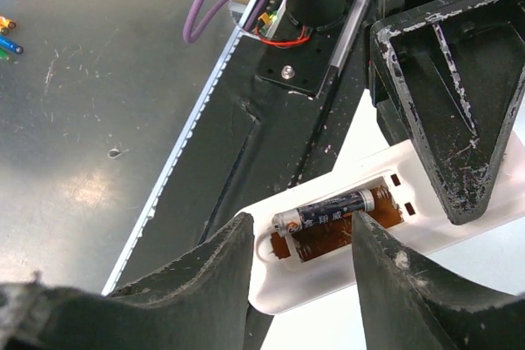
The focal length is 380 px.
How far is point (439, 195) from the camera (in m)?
0.14
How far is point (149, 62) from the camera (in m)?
0.42
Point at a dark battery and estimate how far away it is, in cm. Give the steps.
Position in the image: (319, 213)
Edge pixels: (273, 227), (373, 198)
Apparent size = √((373 − 273)² + (227 − 198)²) = 104 px
Physical size ≈ 4.4 cm
Depth = focal length × physical size / apparent size = 380 × 4.4 / 104 = 16.1 cm
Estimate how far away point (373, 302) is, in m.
0.10
